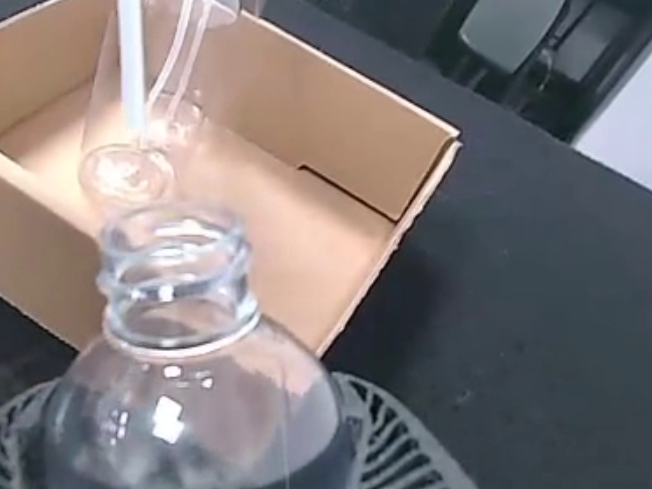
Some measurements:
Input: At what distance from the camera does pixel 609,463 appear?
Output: 29.1 centimetres.
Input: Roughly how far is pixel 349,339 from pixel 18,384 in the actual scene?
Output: 11.6 centimetres.
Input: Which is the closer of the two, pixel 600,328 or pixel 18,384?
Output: Pixel 18,384.
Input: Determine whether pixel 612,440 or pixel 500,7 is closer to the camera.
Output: Pixel 612,440.
